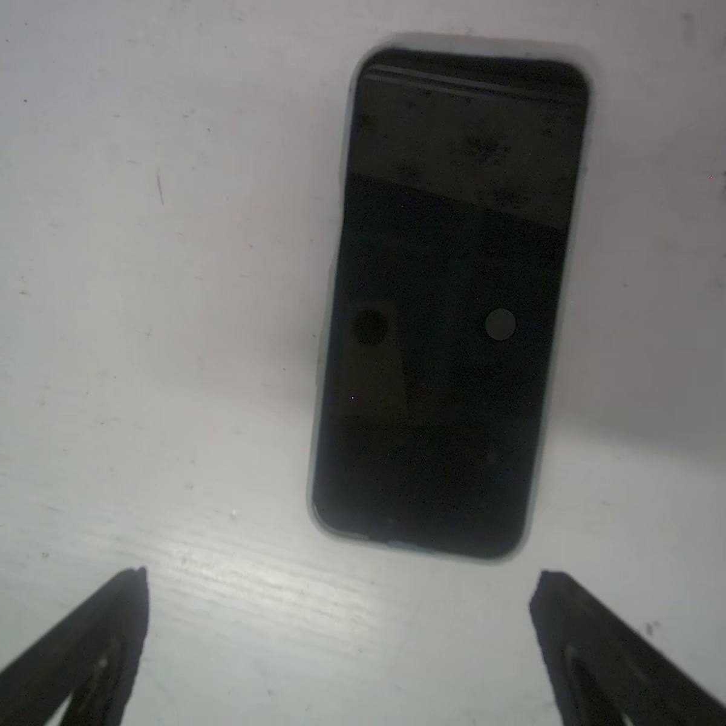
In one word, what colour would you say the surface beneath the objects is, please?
White
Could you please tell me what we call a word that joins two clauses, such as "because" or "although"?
A conjunction
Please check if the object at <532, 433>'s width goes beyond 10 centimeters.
nope
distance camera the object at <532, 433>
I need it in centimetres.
About 13.4 centimeters from the camera.
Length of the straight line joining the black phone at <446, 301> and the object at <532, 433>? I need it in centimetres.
~4.9 centimeters
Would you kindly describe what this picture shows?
A black smartphone with a dark screen and a pale, translucent-looking case lies on a whitish, speckled surface, with two dark gripper fingers at the bottom corners.
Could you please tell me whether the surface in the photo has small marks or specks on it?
Yes, it does.
